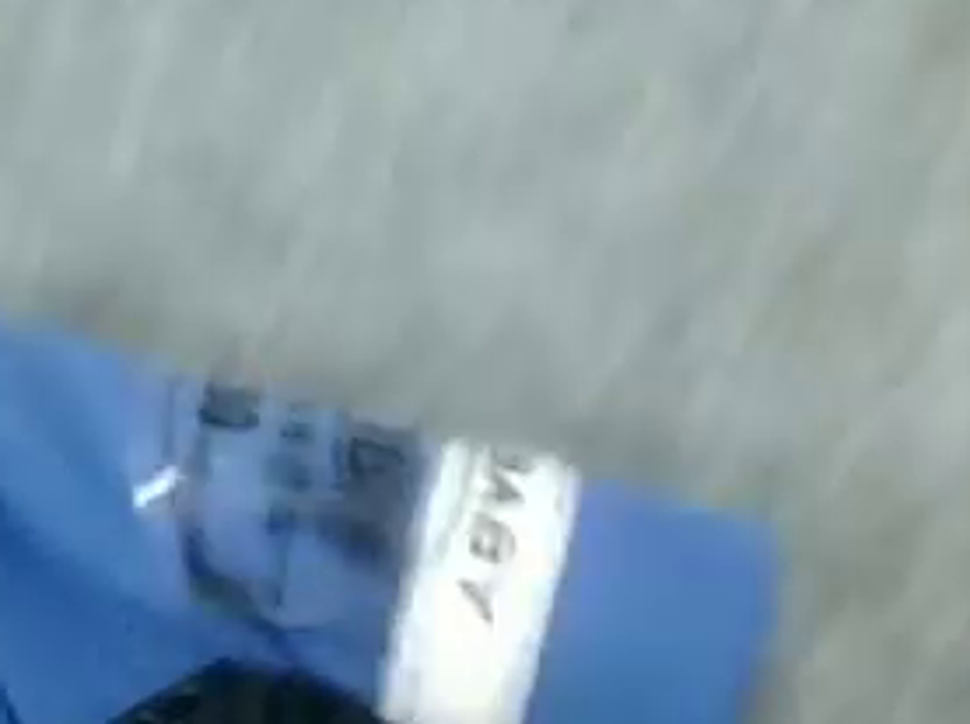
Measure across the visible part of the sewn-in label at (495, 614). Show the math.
Actual span ≈ 1.1 cm
Edge pixels: (404, 591), (546, 627)
Span in the image = √((546 - 404)² + (627 - 591)²) = 146 px
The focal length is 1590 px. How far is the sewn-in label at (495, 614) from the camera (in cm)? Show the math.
Distance from the camera = focal length · actual span / span in the image = 1590 · 1.1 / 146 = 12.0 cm
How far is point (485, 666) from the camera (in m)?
0.119
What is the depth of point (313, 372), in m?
0.120
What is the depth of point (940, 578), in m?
0.126
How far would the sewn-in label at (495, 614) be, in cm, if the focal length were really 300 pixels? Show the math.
Distance from the camera = focal length · actual span / span in the image = 300 · 1.1 / 146 = 2.3 cm
